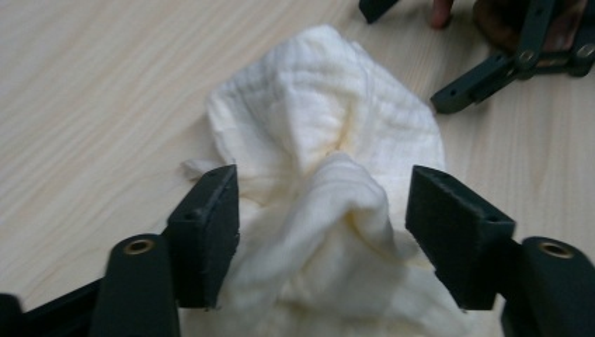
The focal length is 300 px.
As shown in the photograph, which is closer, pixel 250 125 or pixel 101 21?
pixel 250 125

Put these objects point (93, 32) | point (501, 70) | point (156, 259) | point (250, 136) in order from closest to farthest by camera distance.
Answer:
point (156, 259) → point (250, 136) → point (501, 70) → point (93, 32)

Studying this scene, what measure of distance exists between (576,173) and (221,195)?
0.211 m

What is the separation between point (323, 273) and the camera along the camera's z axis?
3.64 inches

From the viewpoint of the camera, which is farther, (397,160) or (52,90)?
(52,90)

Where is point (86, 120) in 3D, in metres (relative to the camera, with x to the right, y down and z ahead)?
(-0.108, -0.025, 0.156)

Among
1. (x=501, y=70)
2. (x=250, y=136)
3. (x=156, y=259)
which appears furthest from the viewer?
(x=501, y=70)

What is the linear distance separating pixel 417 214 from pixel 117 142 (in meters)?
0.142

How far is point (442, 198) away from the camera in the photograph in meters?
0.081

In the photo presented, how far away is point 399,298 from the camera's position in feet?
0.316

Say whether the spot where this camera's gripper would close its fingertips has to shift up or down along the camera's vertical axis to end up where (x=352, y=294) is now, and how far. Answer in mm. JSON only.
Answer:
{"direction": "down", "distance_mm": 33}

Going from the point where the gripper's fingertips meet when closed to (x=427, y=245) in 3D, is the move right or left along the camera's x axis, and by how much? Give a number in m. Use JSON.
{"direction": "right", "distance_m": 0.028}

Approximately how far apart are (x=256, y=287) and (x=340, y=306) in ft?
0.094

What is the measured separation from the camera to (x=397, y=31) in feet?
0.750

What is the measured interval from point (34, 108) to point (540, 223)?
0.271m

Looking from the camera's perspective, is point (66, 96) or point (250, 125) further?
point (66, 96)

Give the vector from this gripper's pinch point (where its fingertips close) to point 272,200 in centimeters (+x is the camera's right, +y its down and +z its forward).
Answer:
(-2.0, 0.7, 1.5)

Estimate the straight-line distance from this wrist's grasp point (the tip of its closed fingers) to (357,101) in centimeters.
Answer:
3.3

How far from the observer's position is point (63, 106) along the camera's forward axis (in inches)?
6.25

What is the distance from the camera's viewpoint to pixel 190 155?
0.153 metres

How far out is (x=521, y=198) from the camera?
6.49 inches

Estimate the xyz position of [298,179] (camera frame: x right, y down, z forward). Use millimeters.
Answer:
(1, 4, 112)

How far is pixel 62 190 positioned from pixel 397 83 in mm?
163

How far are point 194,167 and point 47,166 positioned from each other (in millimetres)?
67

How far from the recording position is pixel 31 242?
0.124 meters

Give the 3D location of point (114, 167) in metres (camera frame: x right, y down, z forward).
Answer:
(-0.087, 0.000, 0.145)

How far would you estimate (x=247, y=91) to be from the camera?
0.129 m
